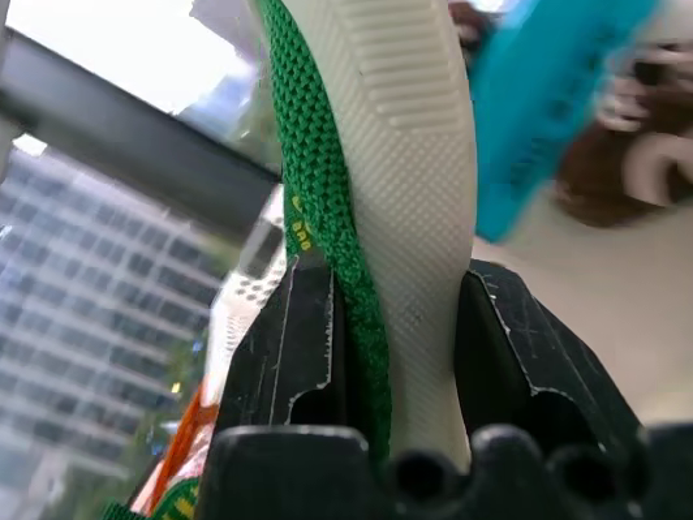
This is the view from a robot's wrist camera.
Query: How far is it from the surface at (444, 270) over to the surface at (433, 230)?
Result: 7 mm
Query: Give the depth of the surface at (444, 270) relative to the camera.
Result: 79 mm
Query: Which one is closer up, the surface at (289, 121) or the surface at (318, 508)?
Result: the surface at (318, 508)
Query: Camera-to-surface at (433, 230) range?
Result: 76 mm
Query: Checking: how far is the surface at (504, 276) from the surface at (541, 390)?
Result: 23 mm
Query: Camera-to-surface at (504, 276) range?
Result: 80 mm
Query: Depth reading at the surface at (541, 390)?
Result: 62 mm
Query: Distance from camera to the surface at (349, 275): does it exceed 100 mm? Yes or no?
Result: no
